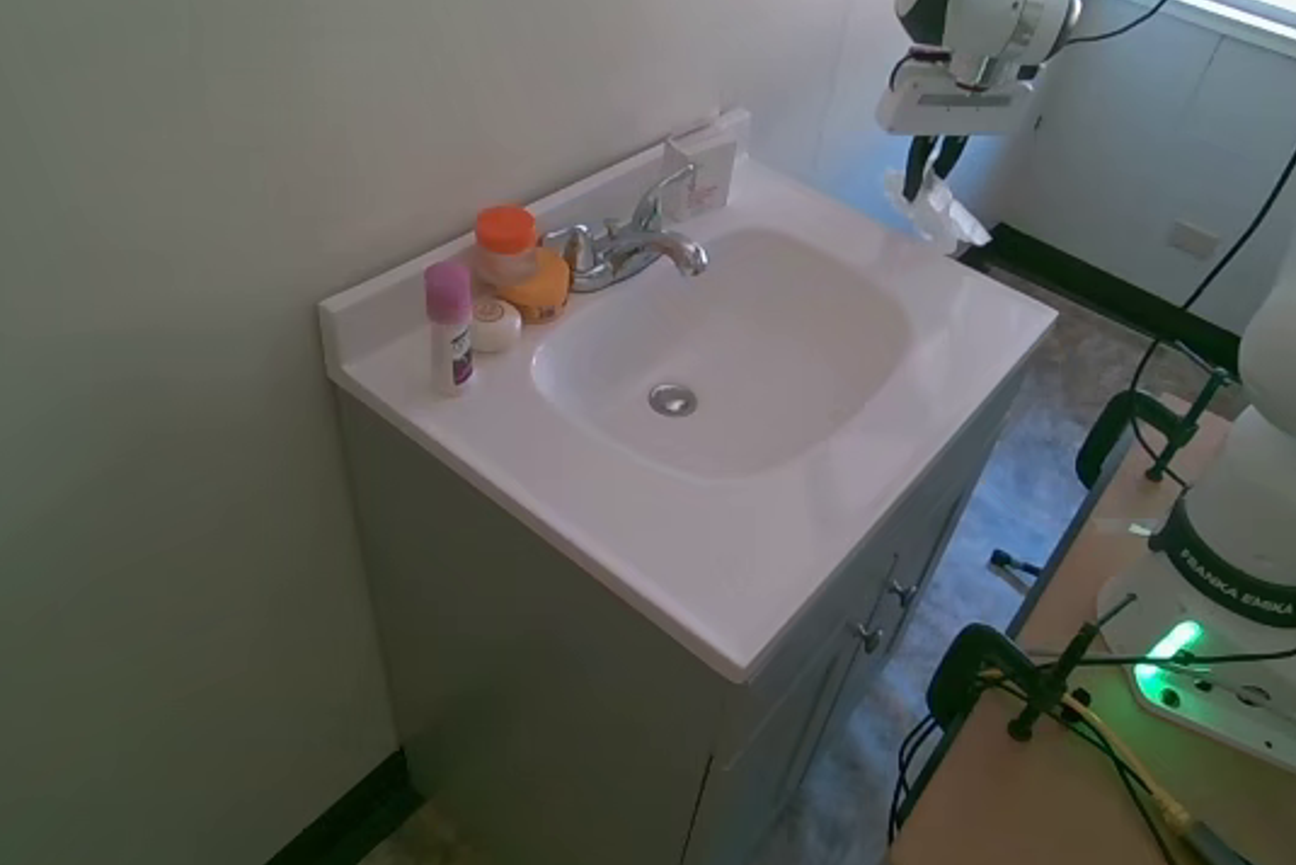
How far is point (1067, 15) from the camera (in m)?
0.932
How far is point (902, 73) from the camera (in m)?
1.068
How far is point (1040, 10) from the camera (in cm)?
92.7
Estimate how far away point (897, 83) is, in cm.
107.0
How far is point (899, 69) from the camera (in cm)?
106.2
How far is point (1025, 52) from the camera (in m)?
0.957
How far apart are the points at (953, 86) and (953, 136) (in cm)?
7.9
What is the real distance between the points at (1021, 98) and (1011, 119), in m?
0.030
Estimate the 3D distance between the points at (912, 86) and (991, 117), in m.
0.139
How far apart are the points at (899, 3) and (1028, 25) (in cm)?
12.8
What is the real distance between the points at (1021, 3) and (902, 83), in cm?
16.9
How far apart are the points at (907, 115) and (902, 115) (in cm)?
0.7
